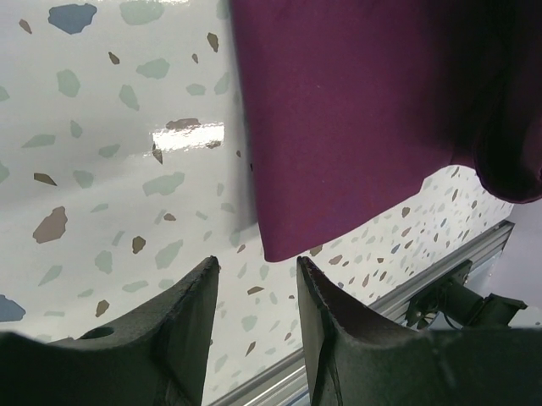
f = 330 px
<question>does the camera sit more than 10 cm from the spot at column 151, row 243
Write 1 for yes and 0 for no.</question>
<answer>1</answer>
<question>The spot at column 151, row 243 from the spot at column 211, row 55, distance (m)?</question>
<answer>About 0.121 m</answer>
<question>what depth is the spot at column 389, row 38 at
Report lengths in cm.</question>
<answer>About 23.4 cm</answer>
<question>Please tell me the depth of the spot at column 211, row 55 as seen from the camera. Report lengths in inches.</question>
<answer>About 7.3 in</answer>
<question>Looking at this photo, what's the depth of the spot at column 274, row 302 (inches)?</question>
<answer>About 12.7 in</answer>
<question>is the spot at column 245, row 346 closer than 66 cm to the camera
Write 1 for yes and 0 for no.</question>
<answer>1</answer>
